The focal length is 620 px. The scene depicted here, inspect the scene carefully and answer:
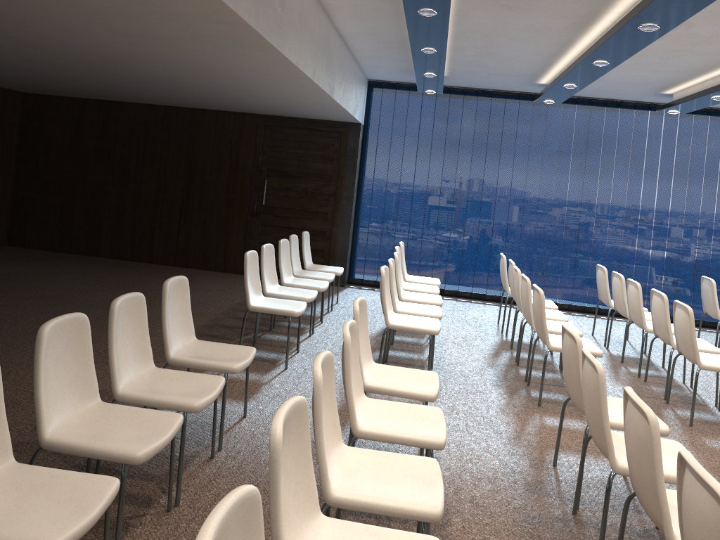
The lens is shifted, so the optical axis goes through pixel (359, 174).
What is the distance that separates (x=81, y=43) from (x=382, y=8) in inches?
98.6

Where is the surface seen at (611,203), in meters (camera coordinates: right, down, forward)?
(3.65, 0.42, 8.94)

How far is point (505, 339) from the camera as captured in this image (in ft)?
22.7

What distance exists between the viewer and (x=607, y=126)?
353 inches

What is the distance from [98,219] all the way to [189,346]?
6.52 m

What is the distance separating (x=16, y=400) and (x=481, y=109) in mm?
7051

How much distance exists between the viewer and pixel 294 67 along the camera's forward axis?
4.96m

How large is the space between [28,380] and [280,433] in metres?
3.35

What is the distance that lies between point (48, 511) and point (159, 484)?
119 cm

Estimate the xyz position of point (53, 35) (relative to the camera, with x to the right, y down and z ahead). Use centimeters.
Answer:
(-230, -105, 462)

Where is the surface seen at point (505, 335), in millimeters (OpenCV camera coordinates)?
(1680, 1853, 7129)

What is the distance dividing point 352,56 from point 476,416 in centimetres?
467

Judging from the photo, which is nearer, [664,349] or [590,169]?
[664,349]

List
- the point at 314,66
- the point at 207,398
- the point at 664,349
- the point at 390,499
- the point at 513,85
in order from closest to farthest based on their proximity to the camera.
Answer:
the point at 390,499 < the point at 207,398 < the point at 314,66 < the point at 664,349 < the point at 513,85

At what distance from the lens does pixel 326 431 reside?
2.52m

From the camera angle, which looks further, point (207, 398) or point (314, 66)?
point (314, 66)

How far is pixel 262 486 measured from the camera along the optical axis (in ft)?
10.4

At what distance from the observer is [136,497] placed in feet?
9.64

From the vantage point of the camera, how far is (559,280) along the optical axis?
9008mm

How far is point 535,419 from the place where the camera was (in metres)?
4.51

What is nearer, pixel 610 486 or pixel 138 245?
pixel 610 486

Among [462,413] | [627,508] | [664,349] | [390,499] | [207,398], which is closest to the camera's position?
[390,499]

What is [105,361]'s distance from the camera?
481 cm
